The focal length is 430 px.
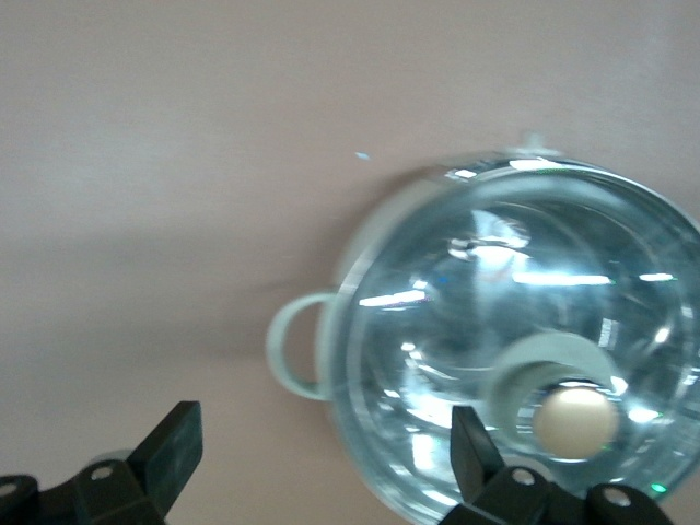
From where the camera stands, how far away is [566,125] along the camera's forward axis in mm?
349

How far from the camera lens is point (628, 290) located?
27.8 cm

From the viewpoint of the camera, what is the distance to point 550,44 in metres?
0.337

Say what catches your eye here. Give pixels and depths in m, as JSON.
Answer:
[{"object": "knob", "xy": [576, 421], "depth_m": 0.193}]

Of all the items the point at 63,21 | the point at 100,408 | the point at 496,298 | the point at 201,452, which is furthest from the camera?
the point at 100,408

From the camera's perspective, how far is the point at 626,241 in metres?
0.264

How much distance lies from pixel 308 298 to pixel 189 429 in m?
0.132

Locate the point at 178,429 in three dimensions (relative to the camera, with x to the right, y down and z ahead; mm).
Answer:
(-54, 50, 130)

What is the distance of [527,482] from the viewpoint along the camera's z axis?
0.102 meters

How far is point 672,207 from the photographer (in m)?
0.244

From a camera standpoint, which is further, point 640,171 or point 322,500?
point 322,500

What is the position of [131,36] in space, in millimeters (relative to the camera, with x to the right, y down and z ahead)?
(-181, -188, 343)

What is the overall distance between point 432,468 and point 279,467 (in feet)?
0.637

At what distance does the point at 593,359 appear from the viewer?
0.210 metres

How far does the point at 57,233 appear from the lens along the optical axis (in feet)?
1.237

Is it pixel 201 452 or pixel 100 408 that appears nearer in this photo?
pixel 201 452

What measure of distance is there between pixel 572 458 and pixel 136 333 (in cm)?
36.5

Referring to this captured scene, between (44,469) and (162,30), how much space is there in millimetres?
436
